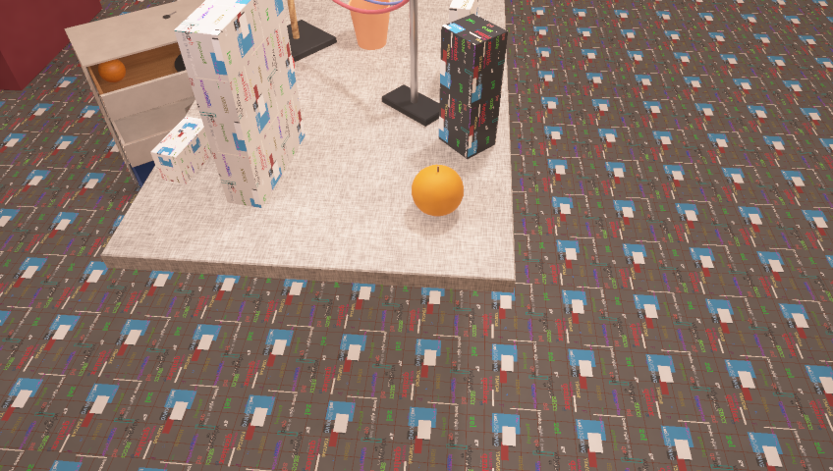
[request] need distance the cup at pixel (x=370, y=25) to the point at (x=86, y=439)
Round it.
[reply] ~1.2 m
[request] How far is the cup at pixel (x=370, y=25) from where the picture was taken? Round it.
[reply] ~1.2 m
[request] From the camera, how far is the box at pixel (x=182, y=151)? Round it.
[reply] ~0.9 m
[request] Please tell me whether the point at (x=371, y=25) or the point at (x=86, y=439) is farther from the camera.
[reply] the point at (x=86, y=439)
[request] Of the point at (x=433, y=101) and the point at (x=211, y=109), which one is farther from the camera?
[reply] the point at (x=433, y=101)
[request] How much deeper does the point at (x=68, y=145) sit in the image than the point at (x=414, y=47)? Round it.
[reply] ~1.3 m
